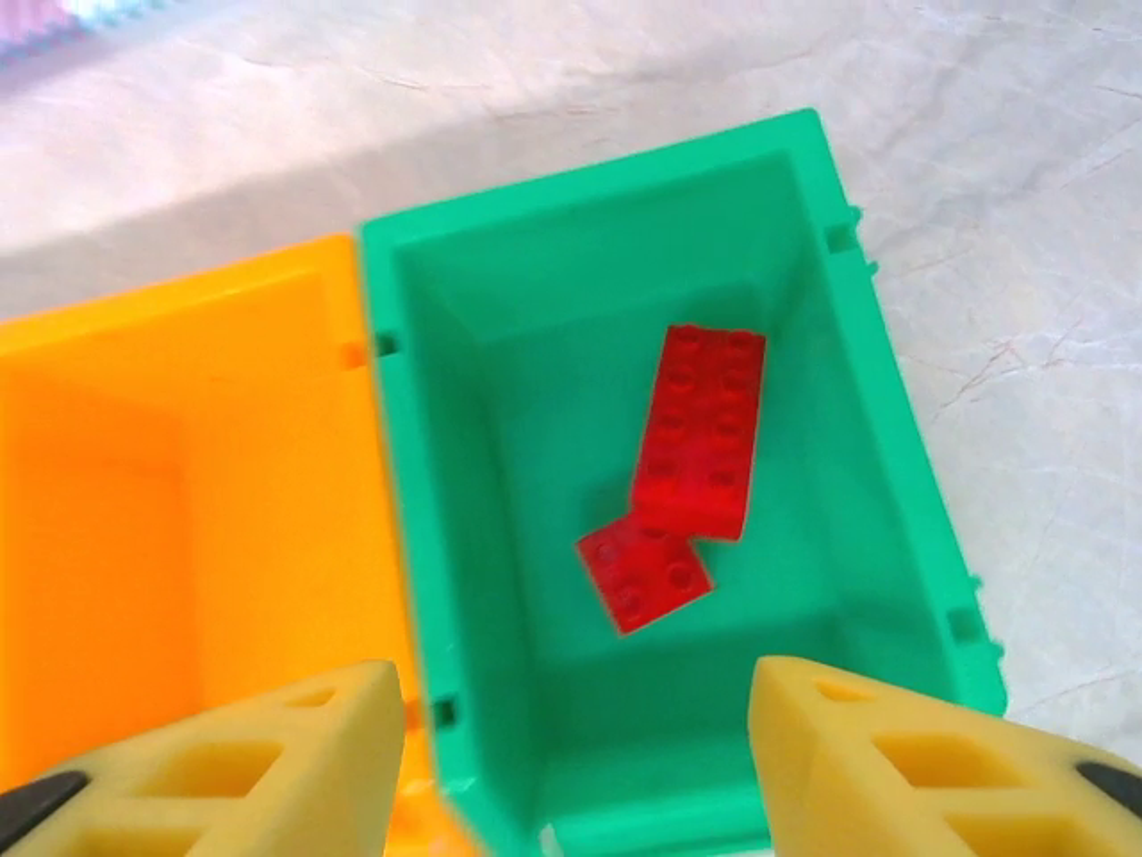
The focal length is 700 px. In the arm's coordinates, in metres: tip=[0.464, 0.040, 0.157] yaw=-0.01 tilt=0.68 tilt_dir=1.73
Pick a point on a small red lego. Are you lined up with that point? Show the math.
Small red lego: at (696, 459)
Where the gripper would land if lowered straight down: (627, 633)
Error right in the image ≈ 0.022 m
Error up in the image ≈ 0.048 m
Image right, in the arm's axes = (cos(yaw), sin(yaw)) = (cos(-0.01), sin(-0.01)) = (1.000, -0.010)
Image up, in the arm's axes = (-sin(yaw), cos(yaw)) = (0.010, 1.000)
Move = error right × image right + error up × image up = 0.022 × (1.000, -0.010) + 0.048 × (0.010, 1.000) = (0.022, 0.048) m
Target = tip + move = (0.464, 0.040) + (0.022, 0.048) = (0.486, 0.088) m
Distance to move = √(0.022² + 0.048²) = 0.053 m
Lined up (within 0.02 m)? 0.053 ≥ 0.02, so no
